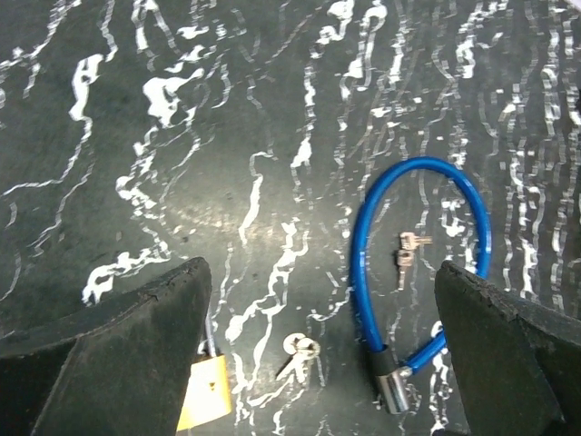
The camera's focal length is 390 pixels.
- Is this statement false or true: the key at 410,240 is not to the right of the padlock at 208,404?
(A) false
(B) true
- (A) false
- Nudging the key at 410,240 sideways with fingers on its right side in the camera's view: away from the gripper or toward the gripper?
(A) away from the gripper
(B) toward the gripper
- (B) toward the gripper
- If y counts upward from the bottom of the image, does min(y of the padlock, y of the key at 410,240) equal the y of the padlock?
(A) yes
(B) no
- (A) yes
